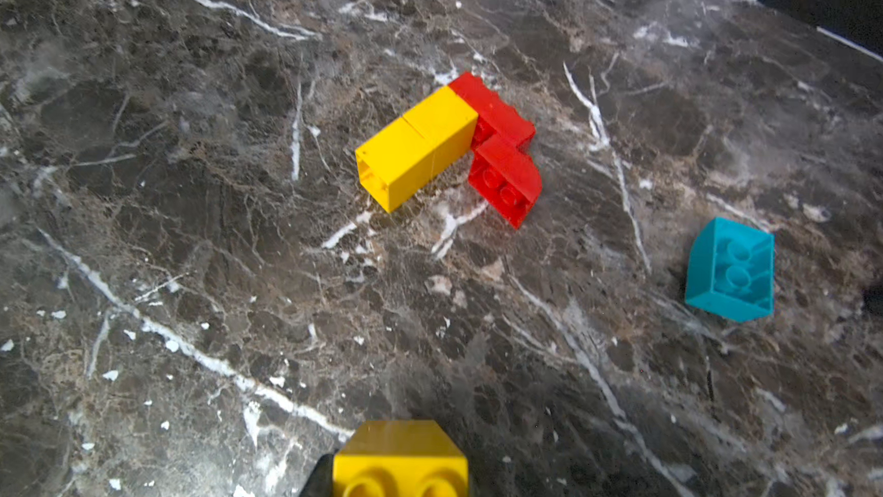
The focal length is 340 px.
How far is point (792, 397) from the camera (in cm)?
19.3
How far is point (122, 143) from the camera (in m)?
0.255
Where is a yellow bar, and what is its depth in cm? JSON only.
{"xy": [415, 147], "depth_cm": 21.3}
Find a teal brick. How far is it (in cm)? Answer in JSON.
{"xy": [731, 271], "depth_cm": 19.6}
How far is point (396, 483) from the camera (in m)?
0.080
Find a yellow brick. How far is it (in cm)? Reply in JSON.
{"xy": [399, 490], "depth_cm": 7.9}
